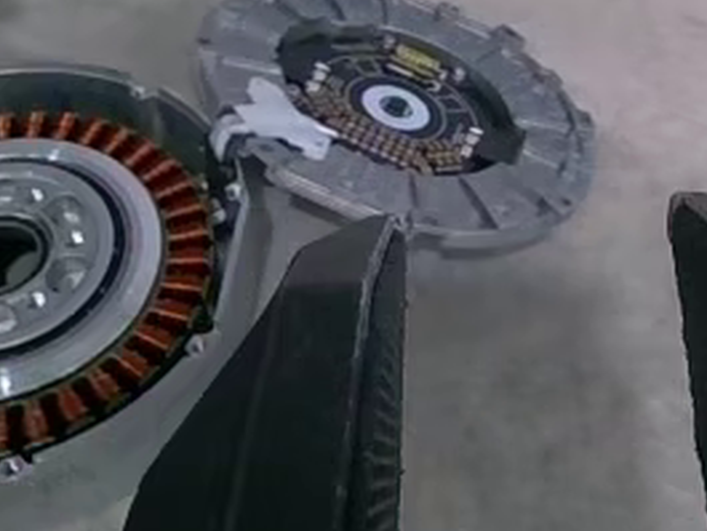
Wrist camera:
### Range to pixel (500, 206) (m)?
0.189 metres or so.

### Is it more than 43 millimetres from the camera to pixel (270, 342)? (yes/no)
Yes

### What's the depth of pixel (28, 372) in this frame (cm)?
Its depth is about 15.3 centimetres.

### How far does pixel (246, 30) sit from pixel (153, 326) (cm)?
7.5 centimetres or so.

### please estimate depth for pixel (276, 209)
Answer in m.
Pixel (276, 209) sits about 0.188 metres away.

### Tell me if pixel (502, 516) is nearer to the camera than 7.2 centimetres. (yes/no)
No

